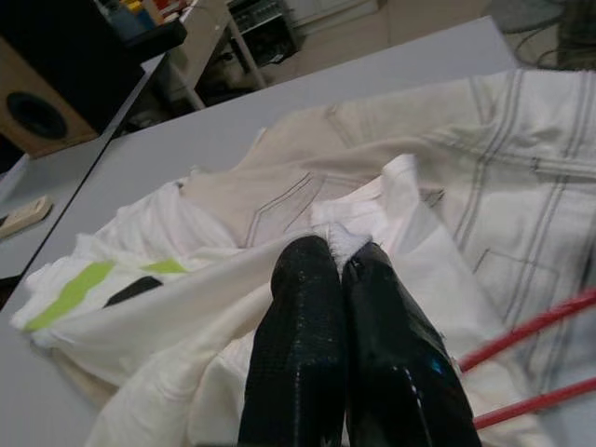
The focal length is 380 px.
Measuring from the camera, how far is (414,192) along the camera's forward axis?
0.30 meters

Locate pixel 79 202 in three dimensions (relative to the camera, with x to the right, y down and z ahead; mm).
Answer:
(-365, -45, 618)

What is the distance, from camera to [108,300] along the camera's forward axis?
387 millimetres

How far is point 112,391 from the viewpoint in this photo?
13.34 inches

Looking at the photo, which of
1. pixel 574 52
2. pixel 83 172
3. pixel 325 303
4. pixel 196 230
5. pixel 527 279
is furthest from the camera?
pixel 574 52

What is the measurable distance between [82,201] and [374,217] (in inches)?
20.60

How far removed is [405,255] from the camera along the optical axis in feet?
0.87

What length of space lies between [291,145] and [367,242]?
13.54 inches

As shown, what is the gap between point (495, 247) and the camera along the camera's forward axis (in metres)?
0.29

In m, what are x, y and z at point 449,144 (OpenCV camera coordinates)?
(0.133, -0.076, 0.335)

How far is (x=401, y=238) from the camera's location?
0.895ft

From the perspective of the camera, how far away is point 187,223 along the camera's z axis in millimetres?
396

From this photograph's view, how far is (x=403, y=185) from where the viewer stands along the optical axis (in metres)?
0.31

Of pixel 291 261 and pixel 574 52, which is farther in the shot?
pixel 574 52

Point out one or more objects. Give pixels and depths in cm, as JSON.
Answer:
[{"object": "white cloth", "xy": [344, 244], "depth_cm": 8.8}]

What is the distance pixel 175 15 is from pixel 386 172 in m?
0.99

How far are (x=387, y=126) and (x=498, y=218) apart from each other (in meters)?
0.15

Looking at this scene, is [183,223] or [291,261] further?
[183,223]
